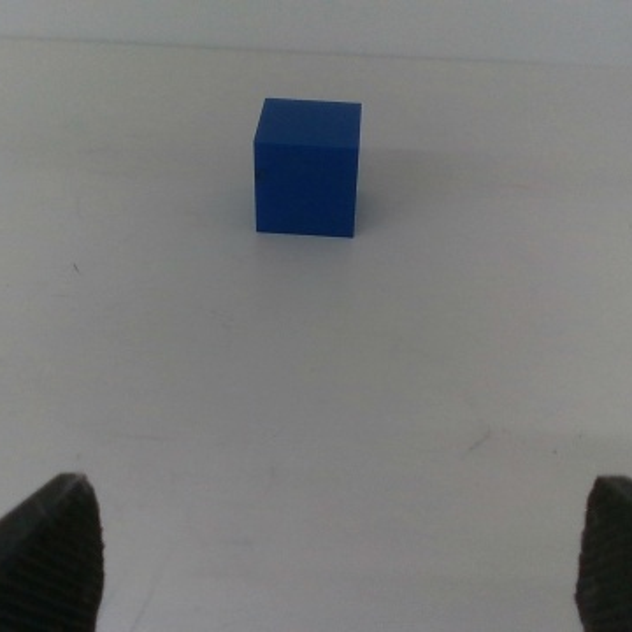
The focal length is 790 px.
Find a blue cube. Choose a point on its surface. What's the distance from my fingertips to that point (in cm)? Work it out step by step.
Where the fingertips would meet: pixel (348, 525), depth: about 11.9 cm
Blue cube: pixel (311, 165), depth: about 38.6 cm
Forward = object depth - fingertip depth = 38.6 - 11.9 = 26.7 cm
Right of the fingertips: about -0.3 cm
Down from the fingertips: about -10.4 cm
Distance = sqrt(forward^2 + right^2 + down^2) = sqrt(26.7^2 + (-0.3)^2 + (-10.4)^2) = 28.7 cm
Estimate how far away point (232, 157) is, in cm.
48.7
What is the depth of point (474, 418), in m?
0.318
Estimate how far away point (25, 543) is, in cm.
9.1
